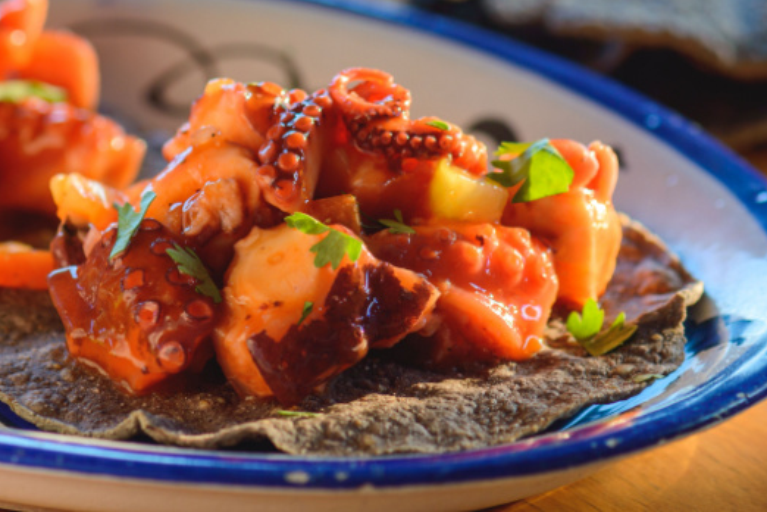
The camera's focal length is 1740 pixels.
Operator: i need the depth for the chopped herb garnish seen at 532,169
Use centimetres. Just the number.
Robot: 30.5
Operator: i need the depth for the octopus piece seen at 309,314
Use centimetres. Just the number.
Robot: 28.0
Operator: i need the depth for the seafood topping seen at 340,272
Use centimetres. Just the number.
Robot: 28.0
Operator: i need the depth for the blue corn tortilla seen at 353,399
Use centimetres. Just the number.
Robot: 28.4
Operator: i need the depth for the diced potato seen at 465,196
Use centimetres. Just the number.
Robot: 29.9
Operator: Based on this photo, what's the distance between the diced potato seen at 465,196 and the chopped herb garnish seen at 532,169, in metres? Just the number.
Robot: 0.015
